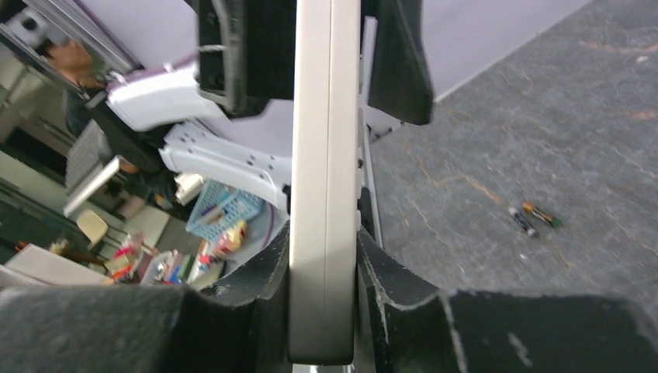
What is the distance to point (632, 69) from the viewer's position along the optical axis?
39.9 centimetres

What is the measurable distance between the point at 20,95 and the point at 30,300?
5.241m

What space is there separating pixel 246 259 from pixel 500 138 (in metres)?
0.553

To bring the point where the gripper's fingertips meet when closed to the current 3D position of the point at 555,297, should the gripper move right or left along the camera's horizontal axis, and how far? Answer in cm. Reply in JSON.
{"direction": "right", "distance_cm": 2.5}

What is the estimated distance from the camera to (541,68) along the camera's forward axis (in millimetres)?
499

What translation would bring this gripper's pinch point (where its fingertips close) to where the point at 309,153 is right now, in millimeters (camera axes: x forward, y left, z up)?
(-52, 4, 27)

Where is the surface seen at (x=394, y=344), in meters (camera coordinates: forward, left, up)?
(0.057, -0.011, -0.027)

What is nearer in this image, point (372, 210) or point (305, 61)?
point (305, 61)

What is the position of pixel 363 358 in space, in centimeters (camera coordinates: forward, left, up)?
(9.1, -1.0, -4.7)

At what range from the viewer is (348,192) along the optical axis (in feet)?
0.319

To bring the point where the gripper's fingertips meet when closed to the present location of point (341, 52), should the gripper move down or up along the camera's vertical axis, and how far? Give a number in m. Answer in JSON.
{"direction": "up", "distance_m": 0.057}

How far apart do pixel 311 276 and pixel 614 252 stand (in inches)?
13.03

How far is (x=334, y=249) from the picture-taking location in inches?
3.77

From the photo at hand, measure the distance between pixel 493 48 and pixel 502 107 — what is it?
7.32 inches

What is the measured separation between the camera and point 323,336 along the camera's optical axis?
0.093 meters

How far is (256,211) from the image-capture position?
83.6cm

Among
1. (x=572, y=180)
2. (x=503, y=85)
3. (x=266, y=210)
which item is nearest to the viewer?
(x=572, y=180)

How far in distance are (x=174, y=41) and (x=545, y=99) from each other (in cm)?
65.5

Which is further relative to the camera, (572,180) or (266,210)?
(266,210)

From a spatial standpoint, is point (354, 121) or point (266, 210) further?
point (266, 210)

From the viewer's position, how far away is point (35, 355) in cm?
3.0

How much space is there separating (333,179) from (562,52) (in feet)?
1.839

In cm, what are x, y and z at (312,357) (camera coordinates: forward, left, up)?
(9.3, 0.4, -4.8)

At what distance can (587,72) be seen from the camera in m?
0.440

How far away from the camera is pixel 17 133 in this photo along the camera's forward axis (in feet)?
12.694

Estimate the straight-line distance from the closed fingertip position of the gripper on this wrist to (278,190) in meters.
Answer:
0.306

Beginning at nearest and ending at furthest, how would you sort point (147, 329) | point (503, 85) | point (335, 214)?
point (147, 329) → point (335, 214) → point (503, 85)
